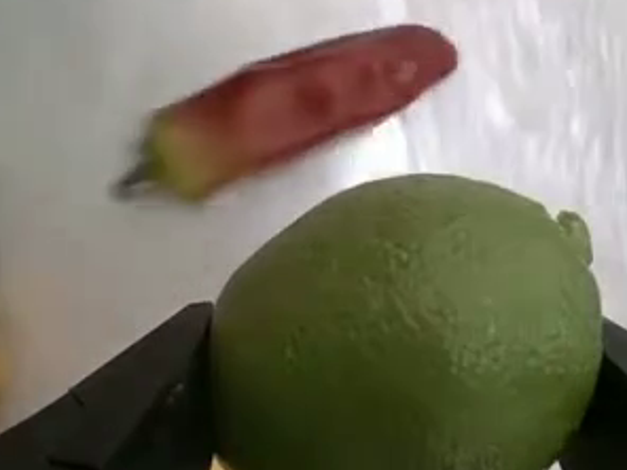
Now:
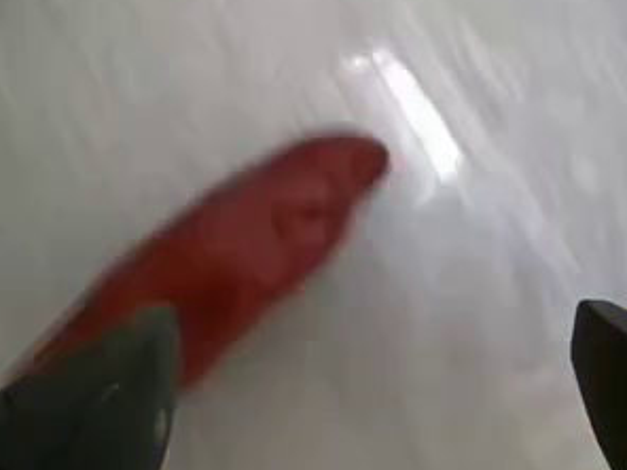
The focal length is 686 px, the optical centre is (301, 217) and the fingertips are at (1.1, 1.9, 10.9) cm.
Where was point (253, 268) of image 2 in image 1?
[346, 100]
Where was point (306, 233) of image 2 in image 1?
[389, 91]
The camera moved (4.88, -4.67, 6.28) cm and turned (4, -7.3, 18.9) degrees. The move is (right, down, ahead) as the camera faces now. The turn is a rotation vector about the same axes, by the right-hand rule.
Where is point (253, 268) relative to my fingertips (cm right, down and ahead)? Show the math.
In image 1: (346, 100)
Lens distortion: small
With the camera's turn undone = (346, 100) rotated by (-4, 7.3, -18.9) degrees = (400, 124)
Disparity in x = 400 - 253 = 147 px
Pixels from centre = 400 - 301 = 99 px
Depth = (focal length * move right - pixels from centre * move ahead) / disparity = (686 * 4.88 - 99 * 6.28) / 147 = (3347.68 - 621.72) / 147 = 2725.96 / 147 = 18.5 cm
Right of the camera = (x - centre x) * depth / focal length = (253 - 301) * 18.5 / 686 = -1.3 cm
Down from the camera = (y - centre y) * depth / focal length = (268 - 217) * 18.5 / 686 = 1.4 cm
Offset = (right, down, depth) - fingertips = (-1.3, 1.4, 18.5) - (1.1, 1.9, 10.9) = (-2.4, -0.5, 7.6) cm
Between the fingers? no
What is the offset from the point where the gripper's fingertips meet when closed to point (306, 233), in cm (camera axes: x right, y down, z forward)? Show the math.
In image 1: (389, 91)
Lens distortion: small
With the camera's turn undone = (389, 91) rotated by (-4, 7.3, -18.9) degrees = (438, 101)
Disparity in x = 438 - 306 = 132 px
Pixels from centre = 438 - 301 = 137 px
Depth = (focal length * move right - pixels from centre * move ahead) / disparity = (686 * 4.88 - 137 * 6.28) / 132 = (3347.68 - 860.36) / 132 = 2487.32 / 132 = 18.8 cm
Right of the camera = (x - centre x) * depth / focal length = (306 - 301) * 18.8 / 686 = 0.1 cm
Down from the camera = (y - centre y) * depth / focal length = (233 - 217) * 18.8 / 686 = 0.4 cm
Offset = (right, down, depth) - fingertips = (0.1, 0.4, 18.8) - (1.1, 1.9, 10.9) = (-1.0, -1.5, 7.9) cm
Between the fingers? no
